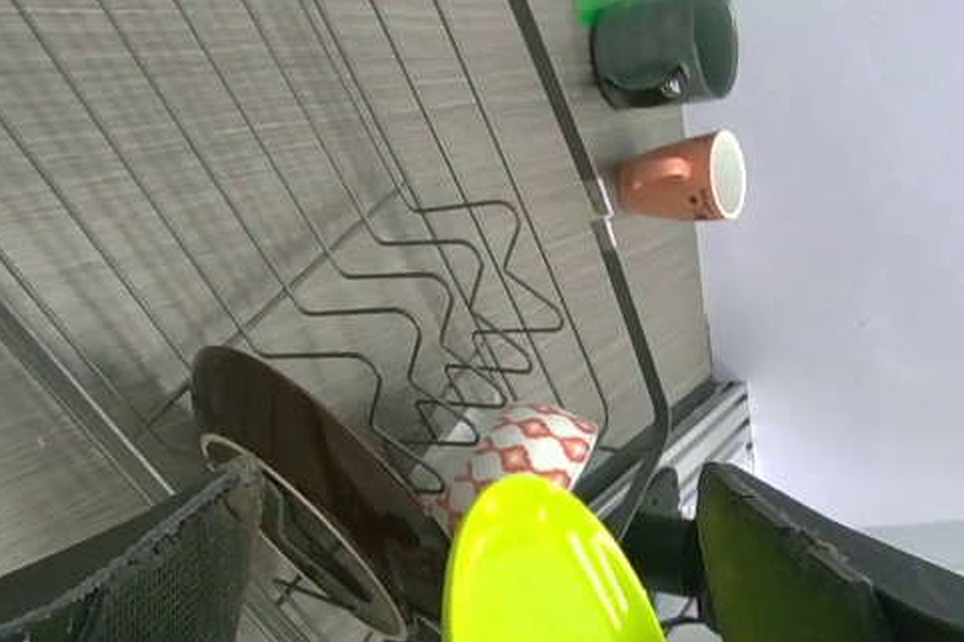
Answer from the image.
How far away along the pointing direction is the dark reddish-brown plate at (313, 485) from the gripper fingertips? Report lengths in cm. roughly 5.3 cm
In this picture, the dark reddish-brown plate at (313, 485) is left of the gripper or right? left
